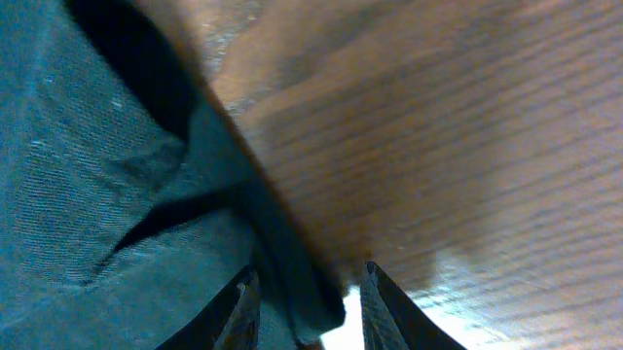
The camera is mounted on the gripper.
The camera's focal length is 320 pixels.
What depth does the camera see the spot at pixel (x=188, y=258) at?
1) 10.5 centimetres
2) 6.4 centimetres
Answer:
1
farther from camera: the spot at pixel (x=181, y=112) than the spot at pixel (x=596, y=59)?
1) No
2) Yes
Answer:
2
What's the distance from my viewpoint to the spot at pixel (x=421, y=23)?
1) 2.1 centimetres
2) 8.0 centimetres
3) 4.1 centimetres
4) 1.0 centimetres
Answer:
2
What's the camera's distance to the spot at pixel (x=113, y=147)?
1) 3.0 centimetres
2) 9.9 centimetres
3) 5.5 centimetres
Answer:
2
